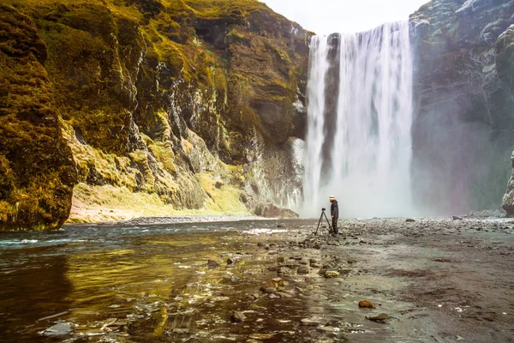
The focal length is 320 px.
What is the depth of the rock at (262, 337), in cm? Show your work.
Edge pixels: (249, 336), (273, 336)
Physical span ≈ 26.0 cm
Span in pixels = 273 − 249 = 24 px
Depth = focal length × physical span / span in pixels = 320 × 26.0 / 24 = 346.7 cm
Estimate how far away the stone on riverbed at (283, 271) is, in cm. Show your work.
Edge pixels: (277, 270), (291, 272)
Physical span ≈ 32.5 cm
Span in pixels = √((291 − 277)² + (272 − 270)²) = 14 px
Depth = focal length × physical span / span in pixels = 320 × 32.5 / 14 = 742.9 cm
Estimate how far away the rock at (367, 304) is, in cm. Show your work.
Edge pixels: (358, 303), (374, 305)
Physical span ≈ 23.2 cm
Span in pixels = √((374 − 358)² + (305 − 303)²) = 16 px
Depth = focal length × physical span / span in pixels = 320 × 23.2 / 16 = 464.0 cm
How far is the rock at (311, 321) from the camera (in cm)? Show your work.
Edge pixels: (299, 321), (321, 321)
Physical span ≈ 26.0 cm
Span in pixels = 321 − 299 = 22 px
Depth = focal length × physical span / span in pixels = 320 × 26.0 / 22 = 378.2 cm
